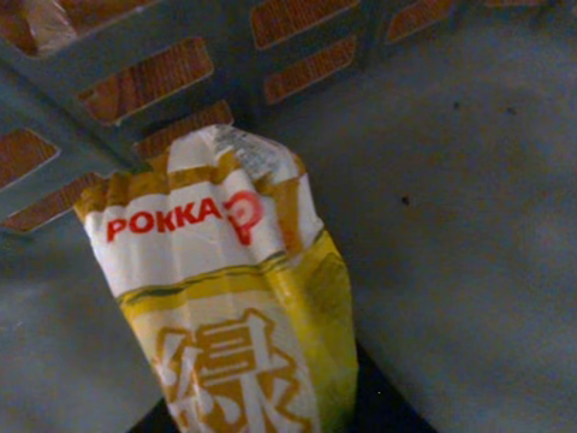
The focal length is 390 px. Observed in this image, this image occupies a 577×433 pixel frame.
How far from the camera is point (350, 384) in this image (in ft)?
0.24

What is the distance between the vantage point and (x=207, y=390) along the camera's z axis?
0.07 meters

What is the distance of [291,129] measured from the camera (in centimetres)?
13.7

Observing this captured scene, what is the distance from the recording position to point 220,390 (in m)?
0.07

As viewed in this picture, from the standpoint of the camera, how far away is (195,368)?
0.07 m

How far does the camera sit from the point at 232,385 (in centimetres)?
6.7

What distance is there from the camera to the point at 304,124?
137 millimetres
